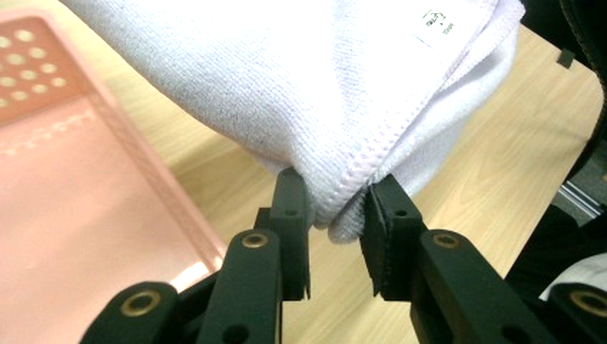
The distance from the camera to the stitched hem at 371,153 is 9.1 cm.
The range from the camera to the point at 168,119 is 30.7 cm.
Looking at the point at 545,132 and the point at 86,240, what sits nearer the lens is the point at 86,240.
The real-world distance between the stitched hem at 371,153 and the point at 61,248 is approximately 26.0 cm.
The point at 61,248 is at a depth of 23.6 cm.
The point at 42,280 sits 22.5 cm from the camera.
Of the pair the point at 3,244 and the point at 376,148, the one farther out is the point at 3,244.
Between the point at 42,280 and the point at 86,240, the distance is 3.7 cm.
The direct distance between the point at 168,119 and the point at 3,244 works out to 15.9 cm.
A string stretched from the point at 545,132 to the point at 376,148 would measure 42.0 cm.
